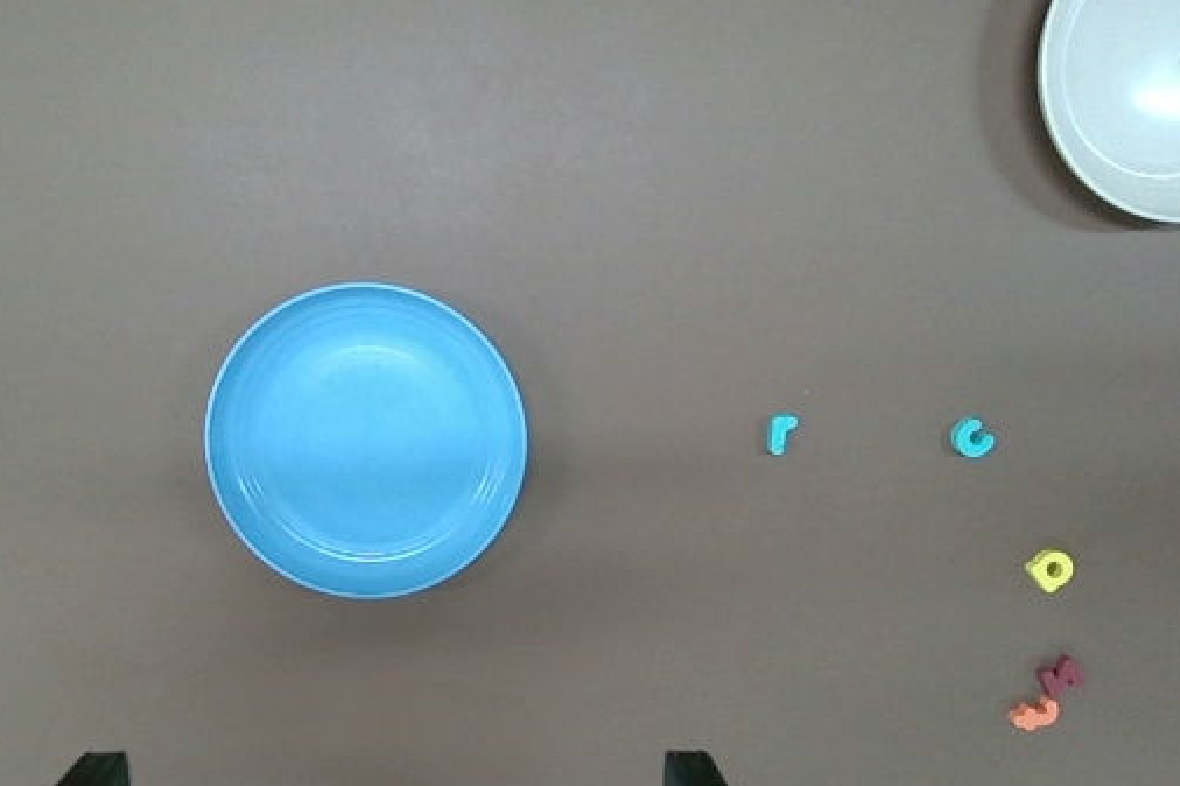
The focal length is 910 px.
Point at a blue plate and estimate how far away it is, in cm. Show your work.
Position in the image: (364, 437)
Opposite edges: (204, 440), (528, 440)
Size in pixels = 528 - 204 = 324 px
Real size ≈ 19.9 cm
Depth = focal length × real size / size in pixels = 910 × 19.9 / 324 = 55.9 cm
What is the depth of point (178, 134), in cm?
54.6
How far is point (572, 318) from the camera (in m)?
0.569
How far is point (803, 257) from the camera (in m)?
0.565
